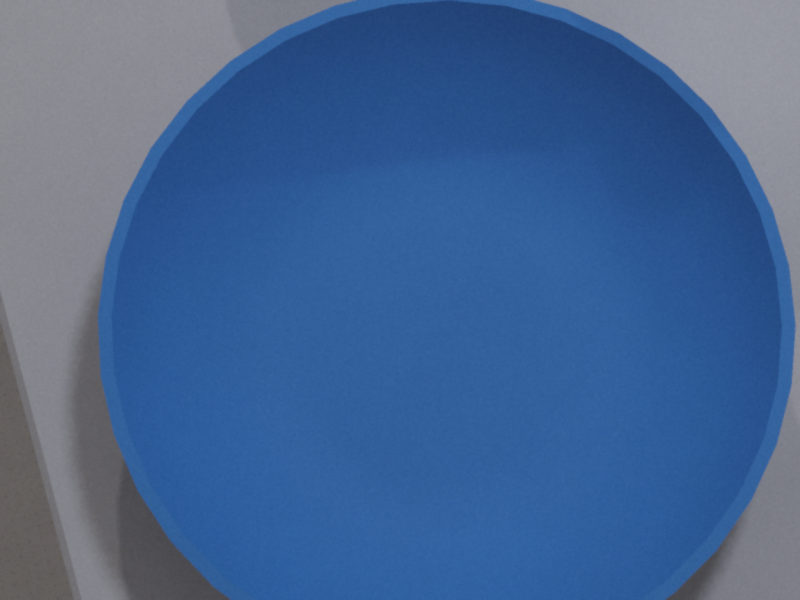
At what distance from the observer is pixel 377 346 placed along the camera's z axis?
1.592 ft

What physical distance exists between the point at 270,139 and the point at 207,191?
0.019 m

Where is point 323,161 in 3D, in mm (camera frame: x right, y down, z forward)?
(-18, -32, 489)

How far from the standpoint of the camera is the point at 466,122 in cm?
49.0

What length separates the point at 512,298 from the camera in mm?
487

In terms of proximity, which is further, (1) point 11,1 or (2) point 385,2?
(1) point 11,1

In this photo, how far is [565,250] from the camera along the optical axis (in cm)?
48.9

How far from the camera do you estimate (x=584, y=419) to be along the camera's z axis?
482mm

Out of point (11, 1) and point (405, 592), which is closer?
point (405, 592)

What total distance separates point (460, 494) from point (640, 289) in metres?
0.063

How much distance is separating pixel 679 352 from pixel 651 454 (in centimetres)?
2.4

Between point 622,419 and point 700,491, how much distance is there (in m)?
0.029

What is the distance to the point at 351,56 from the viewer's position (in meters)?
0.479

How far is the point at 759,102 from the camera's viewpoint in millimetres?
500

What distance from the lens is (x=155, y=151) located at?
1.528 ft

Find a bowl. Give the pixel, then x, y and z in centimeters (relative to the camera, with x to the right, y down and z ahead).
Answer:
(446, 314), at (1.1, 0.3, 48.7)

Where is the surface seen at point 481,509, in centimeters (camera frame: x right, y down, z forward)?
(1.9, 4.8, 47.8)
